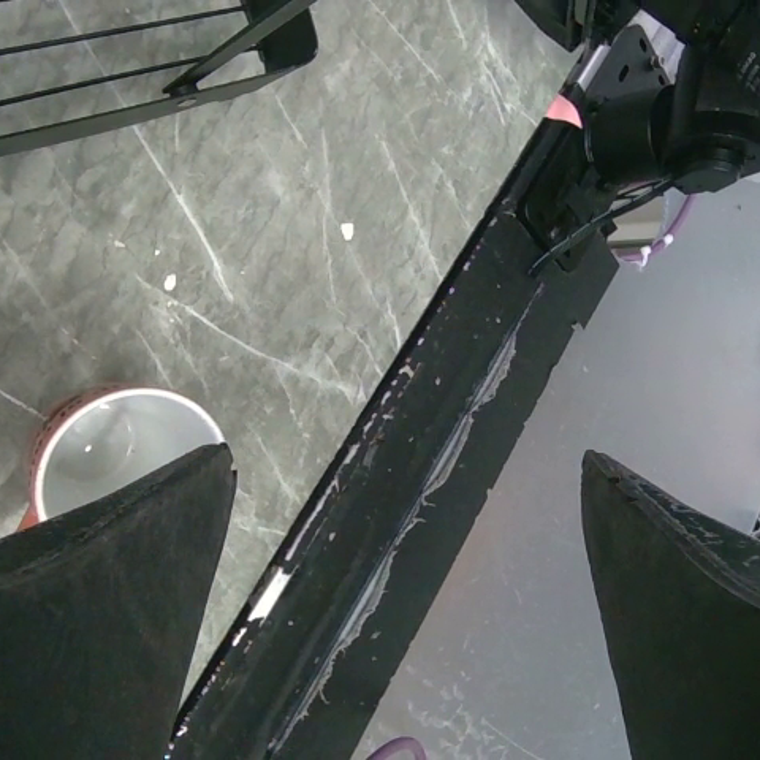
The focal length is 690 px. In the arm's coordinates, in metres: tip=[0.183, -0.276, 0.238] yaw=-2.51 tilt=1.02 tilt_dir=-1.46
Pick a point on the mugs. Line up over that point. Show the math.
Mugs: pixel (119, 452)
Going straight down, the gripper lands at: (184, 413)
Error right in the picture ≈ -0.002 m
Error up in the picture ≈ -0.025 m
Picture right, in the arm's axes = (cos(yaw), sin(yaw)) = (cos(-2.51), sin(-2.51)) = (-0.807, -0.590)
Picture up, in the arm's axes = (-sin(yaw), cos(yaw)) = (0.590, -0.807)
Move = error right × picture right + error up × picture up = -0.002 × (-0.807, -0.590) + (-0.025) × (0.590, -0.807) = (-0.013, 0.021) m
Goal = tip + move = (0.183, -0.276) + (-0.013, 0.021) = (0.170, -0.255) m
Length of the move = √((-0.013)² + 0.021²) = 0.025 m
Lined up before moving (within 0.02 m)? 0.025 ≥ 0.02, so no
